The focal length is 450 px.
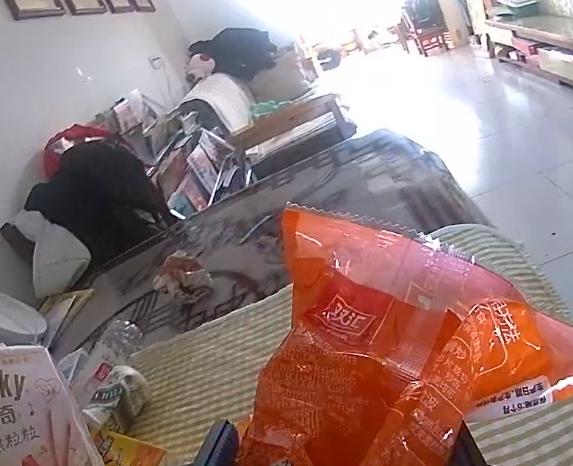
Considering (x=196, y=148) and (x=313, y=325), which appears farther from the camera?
(x=196, y=148)

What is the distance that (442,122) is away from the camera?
2827 mm

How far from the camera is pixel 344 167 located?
28.89 inches

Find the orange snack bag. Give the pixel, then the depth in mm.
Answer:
[375, 384], 106 mm

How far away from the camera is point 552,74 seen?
2662mm

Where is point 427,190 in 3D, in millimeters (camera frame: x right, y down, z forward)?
(175, -58, 548)

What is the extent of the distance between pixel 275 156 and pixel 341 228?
205.4 cm

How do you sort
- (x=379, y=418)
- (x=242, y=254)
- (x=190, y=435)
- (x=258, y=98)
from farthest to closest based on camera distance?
(x=258, y=98)
(x=242, y=254)
(x=190, y=435)
(x=379, y=418)

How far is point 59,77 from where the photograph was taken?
1.514m

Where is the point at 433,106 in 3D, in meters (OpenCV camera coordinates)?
(1.043, -0.959, 3.121)

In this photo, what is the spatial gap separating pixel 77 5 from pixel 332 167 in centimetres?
182.6

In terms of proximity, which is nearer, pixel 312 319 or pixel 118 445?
pixel 312 319

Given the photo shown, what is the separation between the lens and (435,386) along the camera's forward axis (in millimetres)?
100

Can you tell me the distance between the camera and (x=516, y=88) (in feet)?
9.378

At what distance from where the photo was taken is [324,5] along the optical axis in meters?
4.628

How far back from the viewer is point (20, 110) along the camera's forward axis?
1.211 meters

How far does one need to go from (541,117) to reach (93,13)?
251.2 cm

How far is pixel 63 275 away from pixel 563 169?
6.494ft
